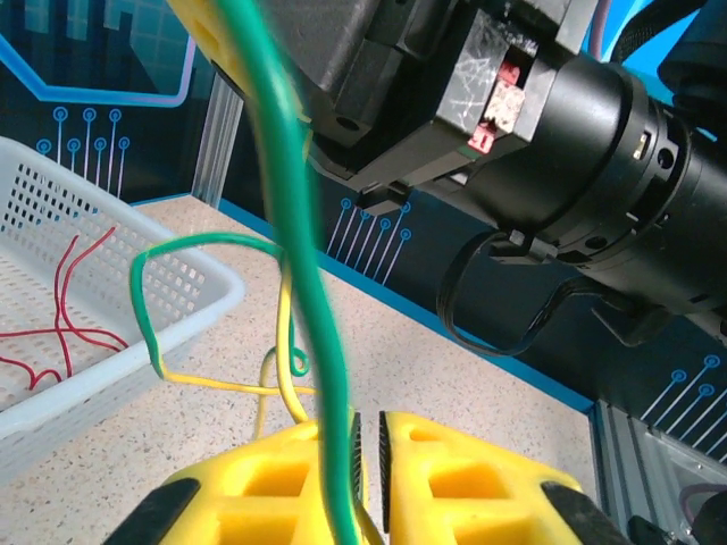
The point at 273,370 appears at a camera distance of 453 millimetres.
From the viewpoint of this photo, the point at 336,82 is 98 millimetres away.
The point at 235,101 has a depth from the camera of 722 millimetres.
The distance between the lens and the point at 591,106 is 113 millimetres.
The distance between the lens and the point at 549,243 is 137 millimetres.
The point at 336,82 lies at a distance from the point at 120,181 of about 647 millimetres.
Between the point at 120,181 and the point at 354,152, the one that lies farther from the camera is the point at 120,181.
